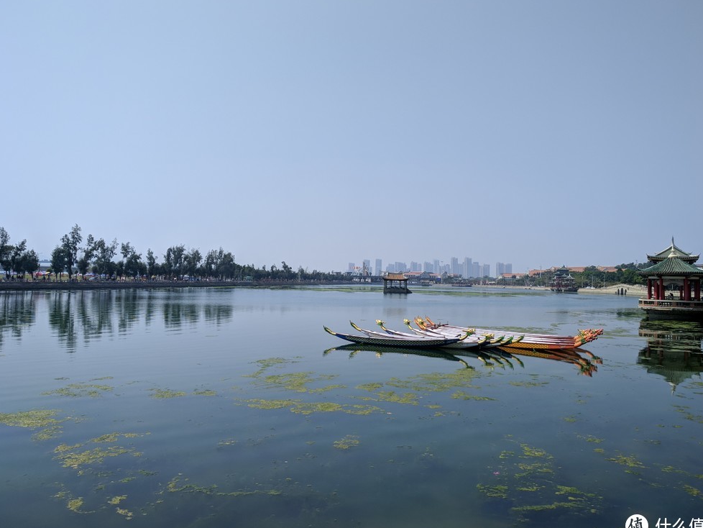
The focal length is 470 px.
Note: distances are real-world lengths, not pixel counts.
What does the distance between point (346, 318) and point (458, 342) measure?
21841 millimetres

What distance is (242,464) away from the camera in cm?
1005

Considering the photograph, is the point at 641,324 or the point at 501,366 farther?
the point at 641,324

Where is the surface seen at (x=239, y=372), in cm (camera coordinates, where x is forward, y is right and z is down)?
(1953, -462, 452)

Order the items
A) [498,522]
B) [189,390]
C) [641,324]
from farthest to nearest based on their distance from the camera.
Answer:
[641,324] > [189,390] > [498,522]

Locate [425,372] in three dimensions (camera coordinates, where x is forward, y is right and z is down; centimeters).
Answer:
(2054, 324, 479)

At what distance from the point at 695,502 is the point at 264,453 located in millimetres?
8544

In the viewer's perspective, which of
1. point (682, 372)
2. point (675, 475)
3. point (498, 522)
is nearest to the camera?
point (498, 522)

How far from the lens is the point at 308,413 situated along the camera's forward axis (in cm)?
1377

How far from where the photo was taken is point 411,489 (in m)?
8.99

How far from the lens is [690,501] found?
8.60 metres

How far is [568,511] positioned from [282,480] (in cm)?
526

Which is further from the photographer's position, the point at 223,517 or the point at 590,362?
the point at 590,362

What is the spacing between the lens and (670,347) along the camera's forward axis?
90.7 feet

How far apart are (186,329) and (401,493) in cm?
2839

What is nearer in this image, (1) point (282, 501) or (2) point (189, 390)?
(1) point (282, 501)

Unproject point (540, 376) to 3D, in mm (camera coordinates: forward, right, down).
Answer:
(19968, 8122, 4832)

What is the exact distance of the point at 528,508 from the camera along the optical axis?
8.25 metres

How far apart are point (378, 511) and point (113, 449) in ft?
21.7

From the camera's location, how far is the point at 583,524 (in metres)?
7.78

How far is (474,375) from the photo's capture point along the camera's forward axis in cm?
2002

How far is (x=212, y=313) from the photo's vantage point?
48.7 metres

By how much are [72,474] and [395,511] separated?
657 centimetres
